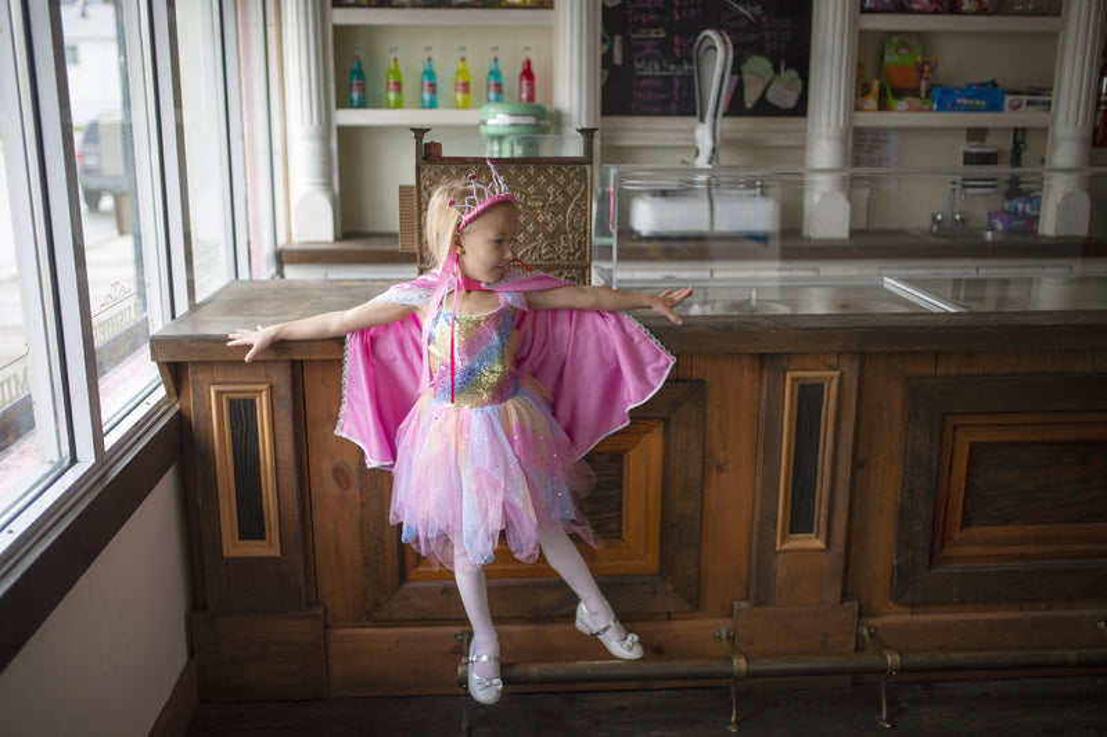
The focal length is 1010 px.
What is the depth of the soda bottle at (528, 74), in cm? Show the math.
Edges: (527, 46), (527, 103)
True size ≈ 23.4 cm
Size in pixels = 103 - 46 = 57 px
Distance from the camera = focal length · true size / size in pixels = 1010 · 23.4 / 57 = 414.6 cm
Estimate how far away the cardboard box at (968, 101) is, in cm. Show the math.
Edges: (931, 99), (1004, 100)
True size ≈ 31.1 cm
Size in pixels = √((1004 - 931)² + (100 - 99)²) = 73 px
Distance from the camera = focal length · true size / size in pixels = 1010 · 31.1 / 73 = 430.3 cm
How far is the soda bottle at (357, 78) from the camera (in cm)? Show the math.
Edges: (356, 47), (356, 108)
True size ≈ 25.2 cm
Size in pixels = 108 - 47 = 61 px
Distance from the camera = focal length · true size / size in pixels = 1010 · 25.2 / 61 = 417.2 cm
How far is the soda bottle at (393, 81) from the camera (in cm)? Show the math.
Edges: (393, 46), (394, 109)
True size ≈ 25.8 cm
Size in pixels = √((394 - 393)² + (109 - 46)²) = 63 px
Distance from the camera = focal length · true size / size in pixels = 1010 · 25.8 / 63 = 413.6 cm
